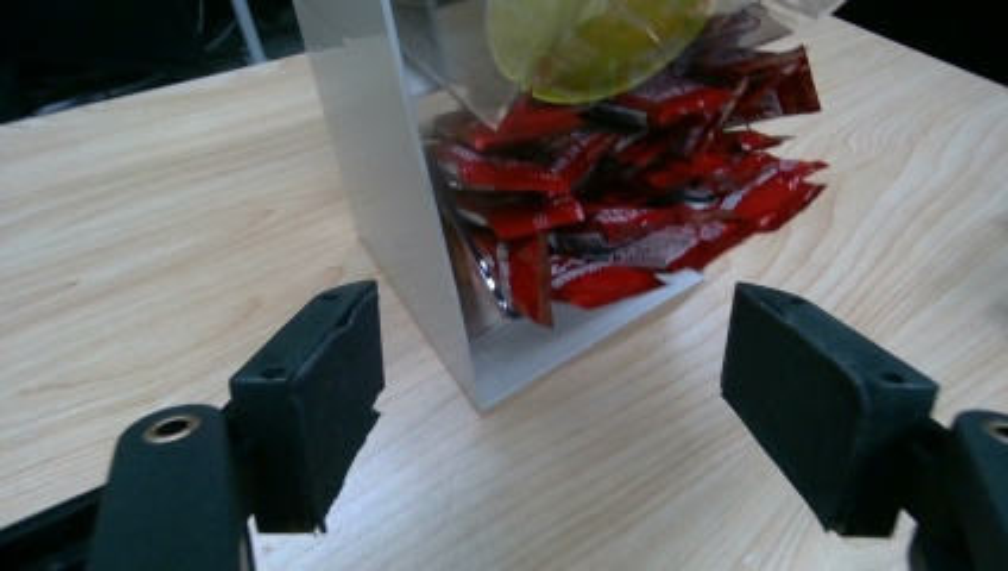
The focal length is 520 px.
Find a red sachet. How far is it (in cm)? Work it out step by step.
Position in the image: (590, 284)
Edge pixels: (551, 278), (640, 293)
Apparent size = √((640 − 551)² + (293 − 278)²) = 90 px
Real size ≈ 2.4 cm
Distance from the camera = focal length × real size / apparent size = 520 × 2.4 / 90 = 13.9 cm
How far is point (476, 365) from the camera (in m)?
0.226
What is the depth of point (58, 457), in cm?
19.8
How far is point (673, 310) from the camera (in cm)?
25.1
